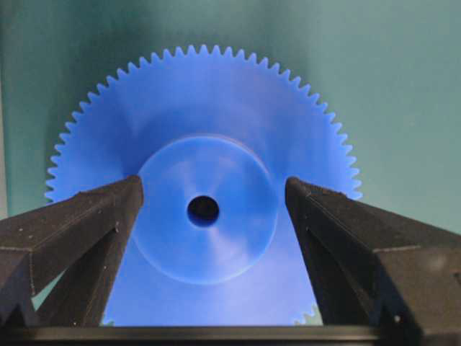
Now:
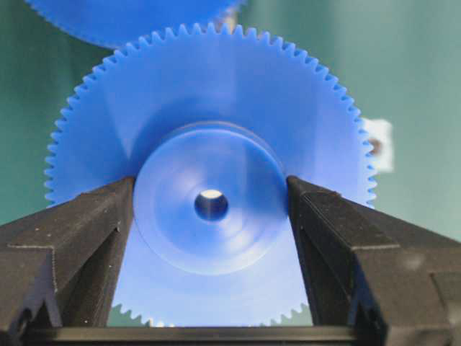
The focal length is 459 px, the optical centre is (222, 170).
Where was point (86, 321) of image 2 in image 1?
on the gripper
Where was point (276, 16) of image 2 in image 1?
out of view
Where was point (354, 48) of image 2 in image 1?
out of view
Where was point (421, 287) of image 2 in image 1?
on the gripper
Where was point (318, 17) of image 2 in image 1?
out of view
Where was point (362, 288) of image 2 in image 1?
on the gripper
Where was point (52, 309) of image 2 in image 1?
on the gripper
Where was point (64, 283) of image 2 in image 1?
on the gripper
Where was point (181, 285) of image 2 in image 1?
out of view
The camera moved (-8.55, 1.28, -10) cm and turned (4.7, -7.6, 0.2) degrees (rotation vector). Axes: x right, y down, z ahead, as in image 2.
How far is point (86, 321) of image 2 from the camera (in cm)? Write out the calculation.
Match in image 1: it moves with the camera, so can't triangulate
Estimated depth ≈ 12.1 cm
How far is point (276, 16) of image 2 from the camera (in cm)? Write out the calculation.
Match in image 1: out of view, so can't triangulate
Estimated depth ≈ 27.8 cm
